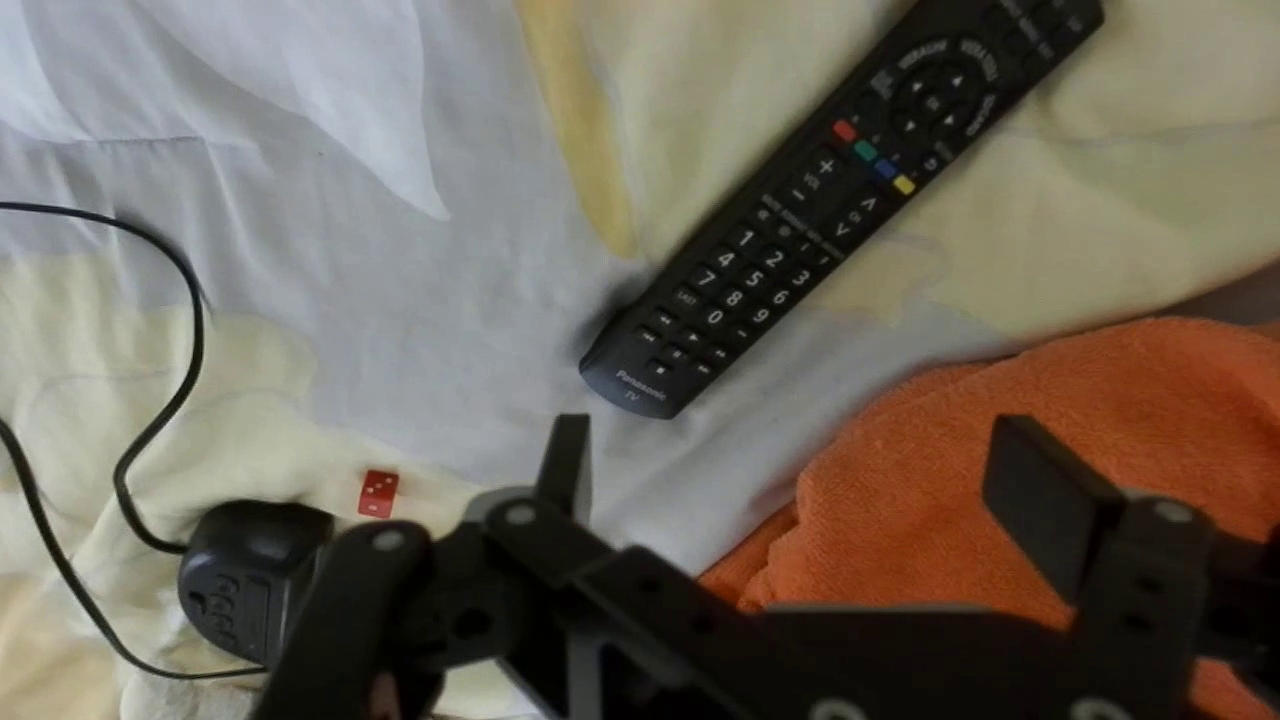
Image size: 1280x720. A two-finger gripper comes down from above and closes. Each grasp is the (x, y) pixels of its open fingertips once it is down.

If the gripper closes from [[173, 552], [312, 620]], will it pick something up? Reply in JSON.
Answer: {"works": true}

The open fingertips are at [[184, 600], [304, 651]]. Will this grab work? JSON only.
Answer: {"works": true}

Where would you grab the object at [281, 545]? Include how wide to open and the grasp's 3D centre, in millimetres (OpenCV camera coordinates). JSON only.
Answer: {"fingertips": [[174, 539], [327, 599]], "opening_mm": 82, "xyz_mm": [-203, 107, 379]}

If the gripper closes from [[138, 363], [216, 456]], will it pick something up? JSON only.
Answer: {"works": true}

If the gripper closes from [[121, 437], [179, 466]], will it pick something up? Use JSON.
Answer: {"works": true}

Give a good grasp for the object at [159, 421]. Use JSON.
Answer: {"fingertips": [[101, 417], [205, 473]]}

